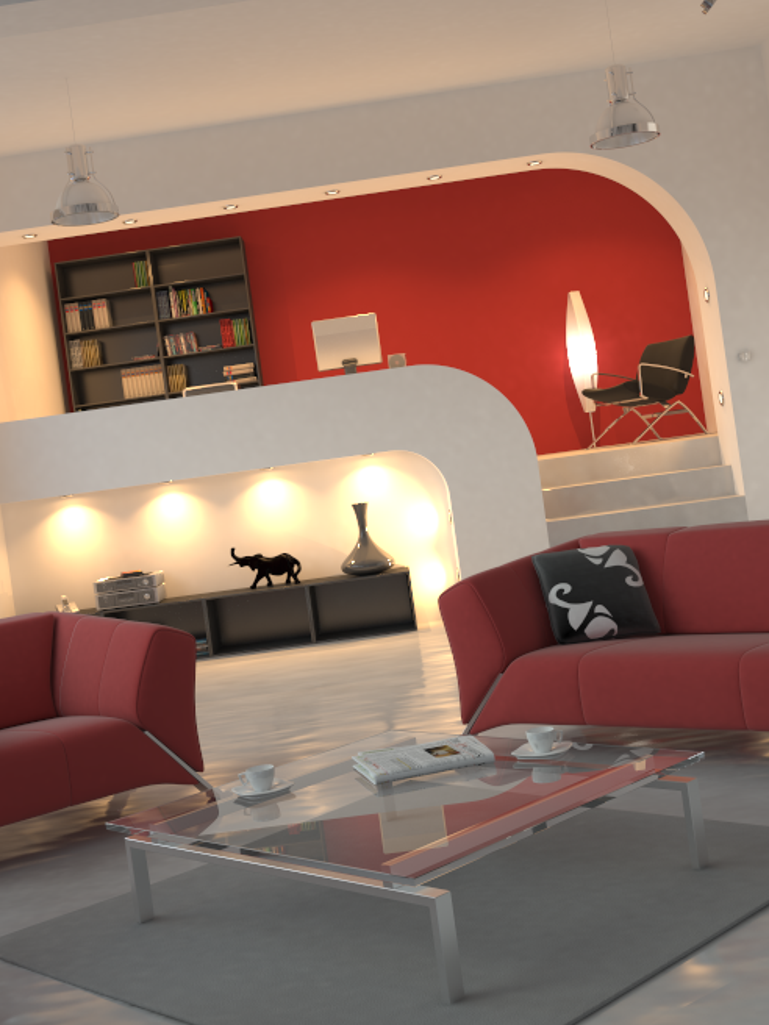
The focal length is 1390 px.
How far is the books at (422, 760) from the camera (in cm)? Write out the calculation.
Opposite edges: (356, 770), (489, 748)
True size ~ 37.7 cm
Apparent size = sqrt((489 - 356)**2 + (770 - 748)**2) = 135 px
Depth = focal length * true size / apparent size = 1390 * 37.7 / 135 = 388.2 cm
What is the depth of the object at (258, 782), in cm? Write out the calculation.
Opposite edges: (233, 786), (291, 782)
True size ~ 16.1 cm
Apparent size = sqrt((291 - 233)**2 + (786 - 782)**2) = 58 px
Depth = focal length * true size / apparent size = 1390 * 16.1 / 58 = 385.8 cm
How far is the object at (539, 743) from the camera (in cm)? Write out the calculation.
Opposite edges: (514, 750), (573, 744)
True size ~ 16.5 cm
Apparent size = sqrt((573 - 514)**2 + (750 - 744)**2) = 59 px
Depth = focal length * true size / apparent size = 1390 * 16.5 / 59 = 388.7 cm
